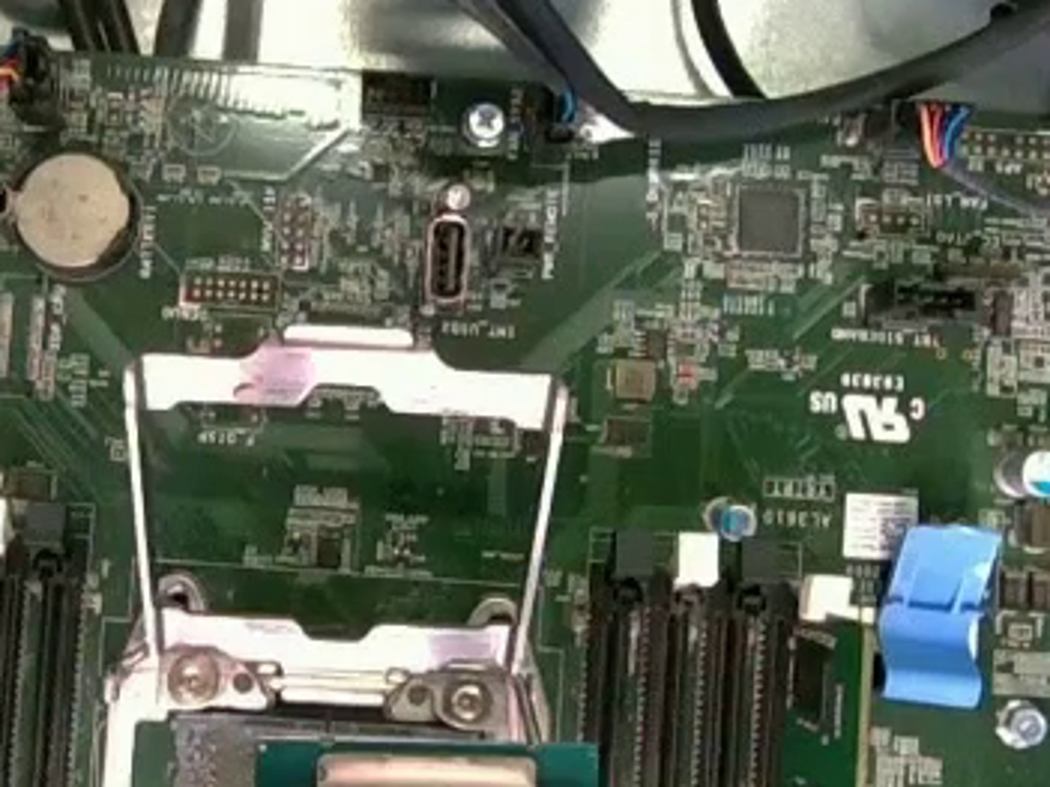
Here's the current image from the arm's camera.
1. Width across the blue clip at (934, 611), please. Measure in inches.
For the blue clip at (934, 611), the width is 0.7 inches.
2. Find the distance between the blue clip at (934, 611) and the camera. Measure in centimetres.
From the lens, the blue clip at (934, 611) is about 20.3 centimetres away.
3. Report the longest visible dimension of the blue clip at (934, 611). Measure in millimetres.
From one end to the other, the blue clip at (934, 611) is roughly 31 millimetres.
